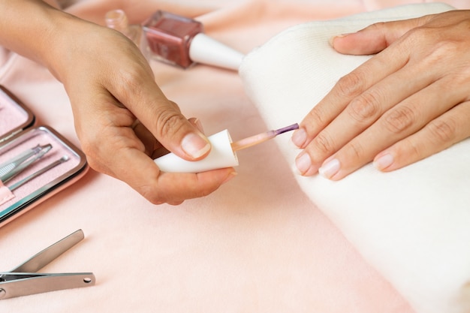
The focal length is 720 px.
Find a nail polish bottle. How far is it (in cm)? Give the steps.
Position in the image: (185, 43)
Opposite edges: (143, 27), (240, 62)
Span in the image = √((240 − 143)² + (62 − 27)²) = 103 px
True span ≈ 6.3 cm
Depth = focal length × true span / span in the image = 720 × 6.3 / 103 = 44.0 cm
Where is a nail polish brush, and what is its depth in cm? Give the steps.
Position in the image: (217, 152)
Opposite edges: (161, 170), (298, 127)
Span in the image = √((298 − 161)² + (170 − 127)²) = 144 px
True span ≈ 6.2 cm
Depth = focal length × true span / span in the image = 720 × 6.2 / 144 = 31.0 cm
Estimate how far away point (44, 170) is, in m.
0.38
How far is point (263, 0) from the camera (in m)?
0.46
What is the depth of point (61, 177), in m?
0.37
